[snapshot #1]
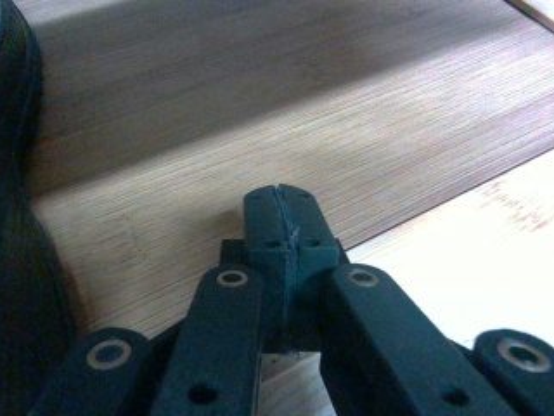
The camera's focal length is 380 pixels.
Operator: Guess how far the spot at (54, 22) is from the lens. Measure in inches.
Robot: 6.4
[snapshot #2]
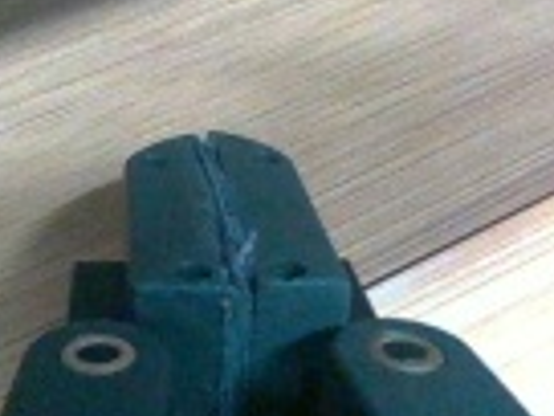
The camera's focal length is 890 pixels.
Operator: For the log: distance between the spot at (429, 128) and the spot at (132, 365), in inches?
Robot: 3.0
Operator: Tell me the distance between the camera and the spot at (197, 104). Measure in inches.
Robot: 5.1
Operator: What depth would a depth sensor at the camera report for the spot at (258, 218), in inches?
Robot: 3.3
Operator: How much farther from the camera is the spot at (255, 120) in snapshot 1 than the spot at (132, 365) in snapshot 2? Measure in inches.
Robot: 2.9
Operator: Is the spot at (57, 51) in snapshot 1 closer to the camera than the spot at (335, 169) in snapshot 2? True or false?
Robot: false
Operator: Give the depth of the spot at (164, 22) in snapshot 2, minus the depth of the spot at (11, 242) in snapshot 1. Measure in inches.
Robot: 2.0
